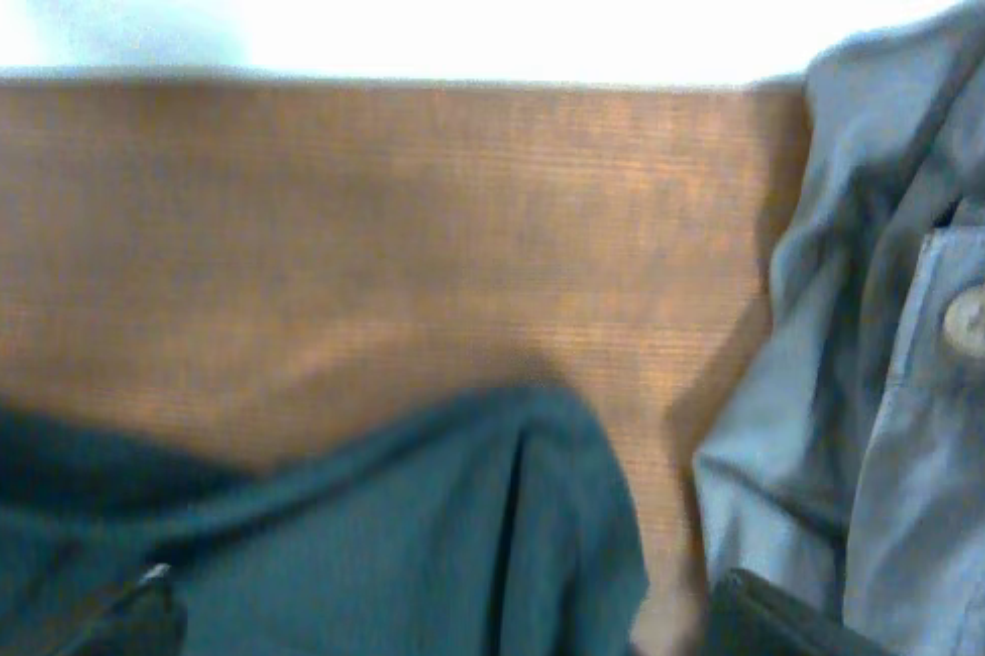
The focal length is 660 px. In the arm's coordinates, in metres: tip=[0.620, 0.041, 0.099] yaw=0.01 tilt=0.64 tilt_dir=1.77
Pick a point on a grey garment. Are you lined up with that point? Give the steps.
Grey garment: at (856, 465)
Going straight down, the gripper lands at: (486, 549)
Error right in the picture ≈ 0.092 m
Error up in the picture ≈ 0.022 m
Picture right, in the arm's axes = (cos(yaw), sin(yaw)) = (cos(0.01), sin(0.01)) = (1.000, 0.010)
Picture up, in the arm's axes = (-sin(yaw), cos(yaw)) = (-0.010, 1.000)
Move = error right × picture right + error up × picture up = 0.092 × (1.000, 0.010) + 0.022 × (-0.010, 1.000) = (0.092, 0.023) m
New position = tip + move = (0.620, 0.041) + (0.092, 0.023) = (0.712, 0.064) m
Distance to move = √(0.092² + 0.023²) = 0.095 m
Lined up (within 0.02 m)? 0.095 ≥ 0.02, so no
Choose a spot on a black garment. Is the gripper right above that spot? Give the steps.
Black garment: at (408, 578)
Going straight down, the gripper lands at: (486, 549)
Error right in the picture ≈ -0.022 m
Error up in the picture ≈ -0.009 m
Picture right, in the arm's axes = (cos(yaw), sin(yaw)) = (cos(0.01), sin(0.01)) = (1.000, 0.010)
Picture up, in the arm's axes = (-sin(yaw), cos(yaw)) = (-0.010, 1.000)
Move = error right × picture right + error up × picture up = -0.022 × (1.000, 0.010) + (-0.009) × (-0.010, 1.000) = (-0.022, -0.009) m
New position = tip + move = (0.620, 0.041) + (-0.022, -0.009) = (0.598, 0.032) m
Distance to move = √((-0.022)² + (-0.009)²) = 0.024 m
Lined up (within 0.02 m)? 0.024 ≥ 0.02, so no
